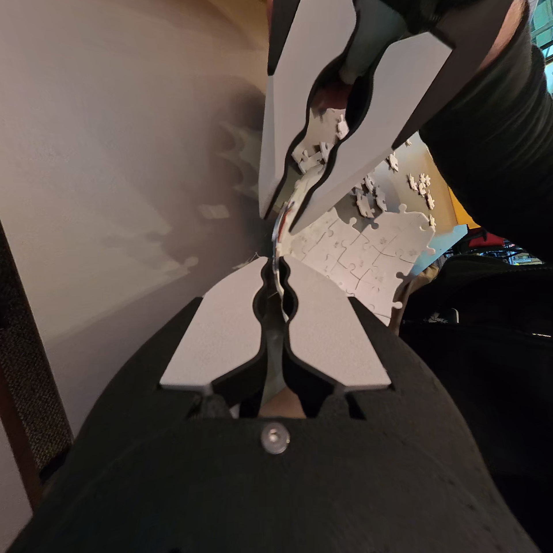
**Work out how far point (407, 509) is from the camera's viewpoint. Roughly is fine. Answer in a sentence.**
The distance between the lens and point (407, 509) is 4 cm.

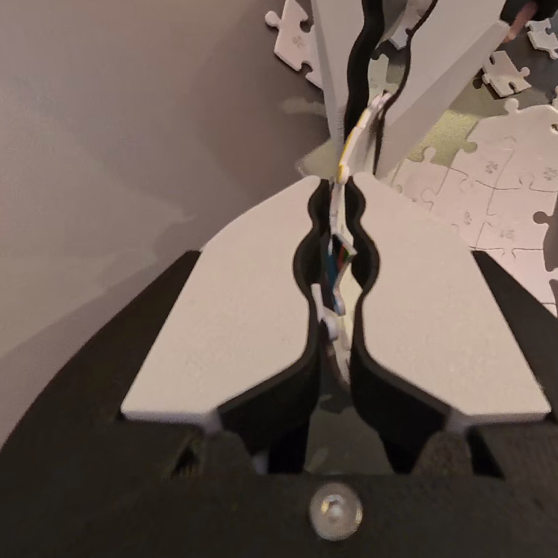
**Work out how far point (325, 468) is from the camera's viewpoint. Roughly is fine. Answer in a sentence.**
The distance between the lens and point (325, 468) is 16 cm.

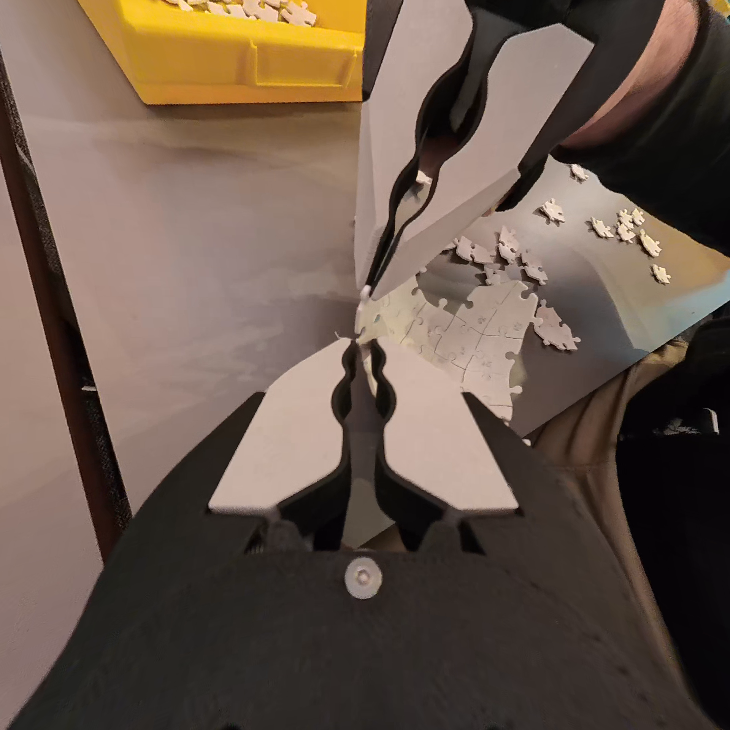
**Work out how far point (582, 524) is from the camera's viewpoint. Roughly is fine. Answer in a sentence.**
The distance between the lens and point (582, 524) is 6 cm.

